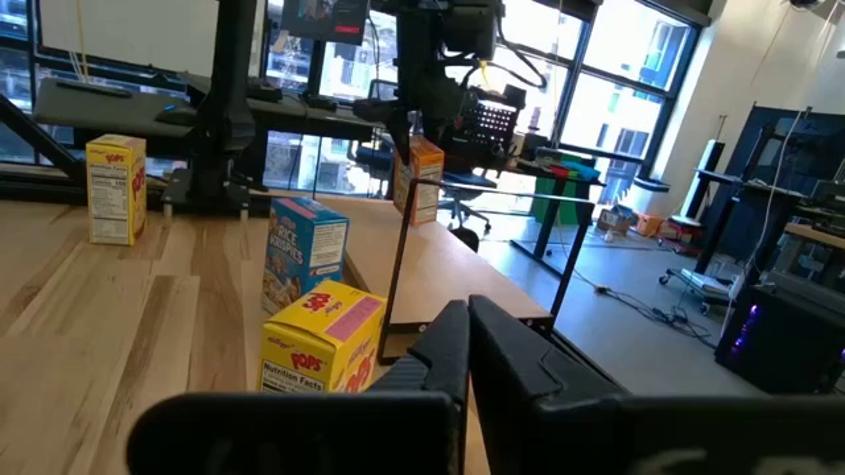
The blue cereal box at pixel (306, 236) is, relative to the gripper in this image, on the left.
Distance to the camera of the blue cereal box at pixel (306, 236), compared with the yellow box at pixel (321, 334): farther.
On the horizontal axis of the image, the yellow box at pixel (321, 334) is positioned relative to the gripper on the left.
